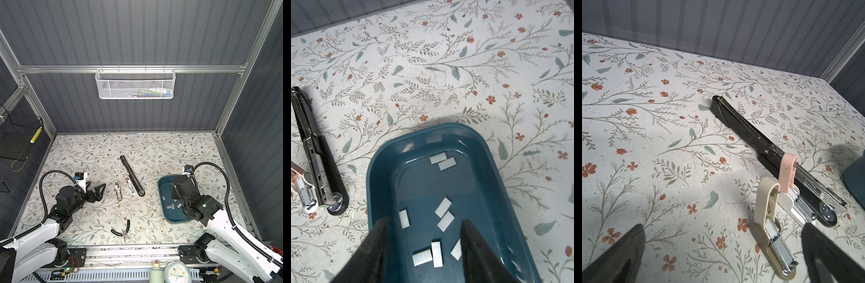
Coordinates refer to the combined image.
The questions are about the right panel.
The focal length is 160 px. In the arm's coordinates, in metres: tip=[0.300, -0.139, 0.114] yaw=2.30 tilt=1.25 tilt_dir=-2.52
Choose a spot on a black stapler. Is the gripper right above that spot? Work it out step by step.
Black stapler: at (763, 144)
Going straight down, the gripper lands at: (692, 264)
Gap right in the picture ~ 0.100 m
Gap up in the picture ~ 0.159 m
Picture right, in the arm's axes = (cos(yaw), sin(yaw)) = (cos(2.30), sin(2.30)) = (-0.666, 0.746)
Picture up, in the arm's axes = (-sin(yaw), cos(yaw)) = (-0.746, -0.666)
Move = gap right * picture right + gap up * picture up = 0.100 * (-0.666, 0.746) + 0.159 * (-0.746, -0.666) = (-0.185, -0.031) m
New position = tip + move = (0.300, -0.139) + (-0.185, -0.031) = (0.115, -0.170) m
Distance to move = sqrt((-0.185)**2 + (-0.031)**2) = 0.188 m
Lined up (within 0.02 m)? 0.188 >= 0.02, so no
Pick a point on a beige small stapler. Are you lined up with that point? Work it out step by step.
Beige small stapler: at (765, 203)
Going straight down, the gripper lands at: (692, 264)
Gap right in the picture ~ 0.065 m
Gap up in the picture ~ 0.044 m
Picture right, in the arm's axes = (cos(yaw), sin(yaw)) = (cos(2.30), sin(2.30)) = (-0.666, 0.746)
Picture up, in the arm's axes = (-sin(yaw), cos(yaw)) = (-0.746, -0.666)
Move = gap right * picture right + gap up * picture up = 0.065 * (-0.666, 0.746) + 0.044 * (-0.746, -0.666) = (-0.076, 0.019) m
New position = tip + move = (0.300, -0.139) + (-0.076, 0.019) = (0.224, -0.120) m
Distance to move = sqrt((-0.076)**2 + 0.019**2) = 0.078 m
Lined up (within 0.02 m)? 0.078 >= 0.02, so no
